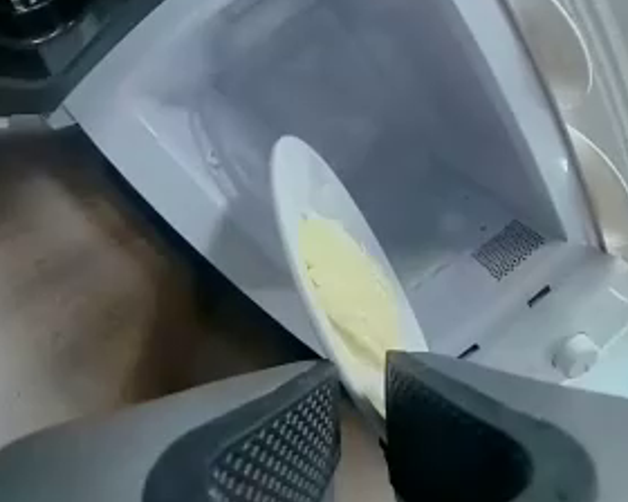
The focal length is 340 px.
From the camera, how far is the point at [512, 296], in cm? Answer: 24.7
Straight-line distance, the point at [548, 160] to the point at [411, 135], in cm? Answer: 24.4
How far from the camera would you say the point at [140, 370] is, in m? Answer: 0.142
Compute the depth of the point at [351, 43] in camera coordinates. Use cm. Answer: 35.7
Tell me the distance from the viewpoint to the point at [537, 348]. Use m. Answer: 0.242
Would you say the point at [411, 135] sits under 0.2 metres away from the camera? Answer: No.
